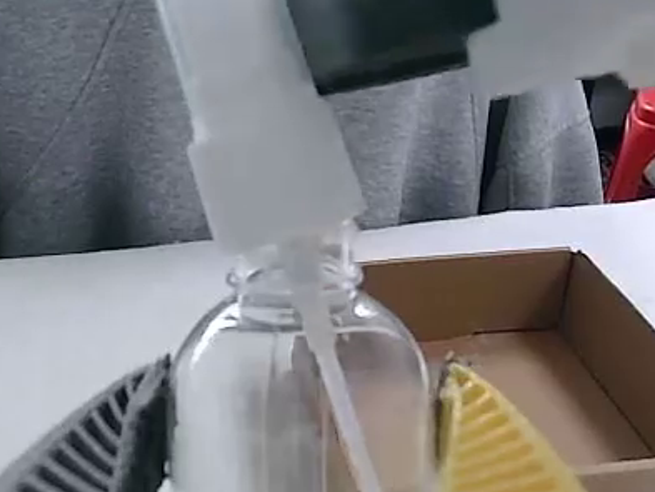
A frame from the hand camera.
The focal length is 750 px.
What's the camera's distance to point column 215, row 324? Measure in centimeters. 11.2 cm
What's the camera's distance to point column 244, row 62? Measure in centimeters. 9.7 cm
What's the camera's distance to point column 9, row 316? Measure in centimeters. 45.2 cm
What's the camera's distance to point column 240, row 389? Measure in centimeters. 10.7 cm
